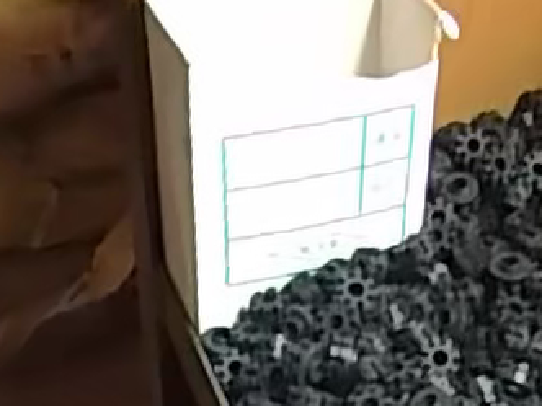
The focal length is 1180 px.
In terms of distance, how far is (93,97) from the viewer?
97.3 cm

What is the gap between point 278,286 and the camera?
557mm

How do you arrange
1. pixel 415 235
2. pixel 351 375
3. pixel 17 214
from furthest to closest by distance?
pixel 17 214, pixel 415 235, pixel 351 375

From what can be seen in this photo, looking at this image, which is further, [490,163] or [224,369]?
[490,163]

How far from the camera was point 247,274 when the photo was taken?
1.808ft

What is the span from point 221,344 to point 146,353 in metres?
0.65

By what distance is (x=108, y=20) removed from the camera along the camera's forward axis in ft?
3.15

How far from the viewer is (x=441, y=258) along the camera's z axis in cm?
55.6

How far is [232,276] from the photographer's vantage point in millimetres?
551

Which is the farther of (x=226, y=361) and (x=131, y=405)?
(x=131, y=405)

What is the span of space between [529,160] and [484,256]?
6.9cm

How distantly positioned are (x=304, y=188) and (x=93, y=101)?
47.9 cm

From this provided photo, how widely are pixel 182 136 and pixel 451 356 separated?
0.512 feet

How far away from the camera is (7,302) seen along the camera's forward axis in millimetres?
1080

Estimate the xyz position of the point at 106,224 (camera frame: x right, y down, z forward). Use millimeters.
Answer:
(-153, 20, 1090)

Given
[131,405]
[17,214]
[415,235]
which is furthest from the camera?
[131,405]

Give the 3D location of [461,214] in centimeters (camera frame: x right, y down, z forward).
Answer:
(9.3, 0.6, 58.0)

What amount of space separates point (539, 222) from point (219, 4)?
18.6cm

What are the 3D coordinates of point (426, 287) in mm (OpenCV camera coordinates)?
(72, 39, 546)

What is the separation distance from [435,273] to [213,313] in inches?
4.18

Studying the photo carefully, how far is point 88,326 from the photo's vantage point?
3.813ft

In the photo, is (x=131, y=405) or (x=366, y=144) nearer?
(x=366, y=144)

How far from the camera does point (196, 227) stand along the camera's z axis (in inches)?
21.10
